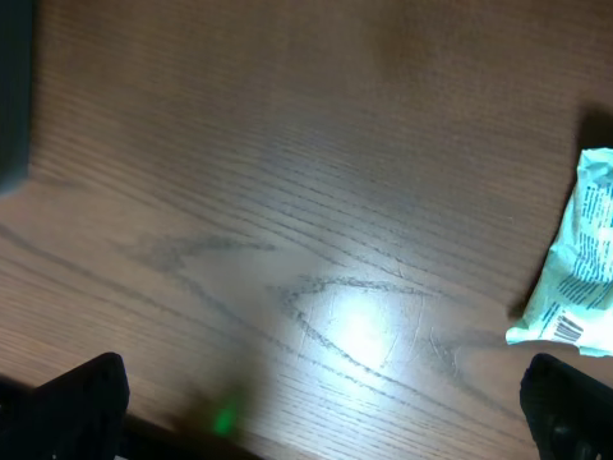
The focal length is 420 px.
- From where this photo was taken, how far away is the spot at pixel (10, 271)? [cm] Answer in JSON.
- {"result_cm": 34.4}
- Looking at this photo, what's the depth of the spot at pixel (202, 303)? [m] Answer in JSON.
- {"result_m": 0.310}
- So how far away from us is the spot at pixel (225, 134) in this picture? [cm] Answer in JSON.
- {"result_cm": 26.8}
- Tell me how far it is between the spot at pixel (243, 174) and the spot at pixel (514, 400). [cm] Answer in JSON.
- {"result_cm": 23.9}
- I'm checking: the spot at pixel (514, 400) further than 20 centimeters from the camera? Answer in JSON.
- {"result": true}
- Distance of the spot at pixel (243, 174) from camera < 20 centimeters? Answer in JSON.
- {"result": false}
